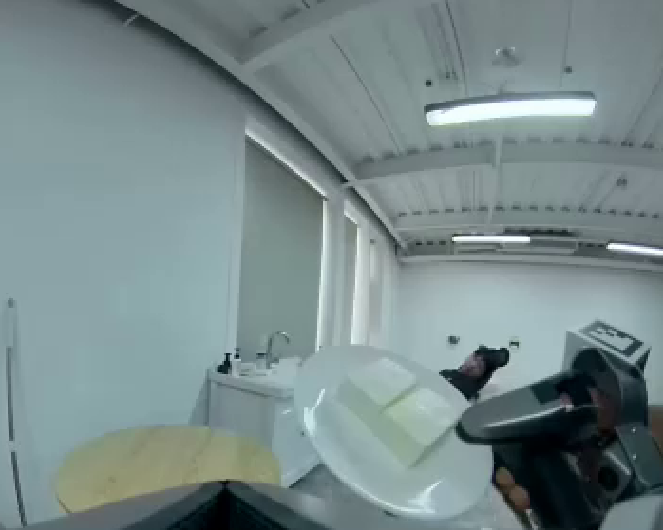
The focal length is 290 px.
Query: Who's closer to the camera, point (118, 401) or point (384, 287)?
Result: Going with point (118, 401).
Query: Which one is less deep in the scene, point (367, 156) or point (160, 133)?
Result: Closer: point (160, 133)
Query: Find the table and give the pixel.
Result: (149, 468)
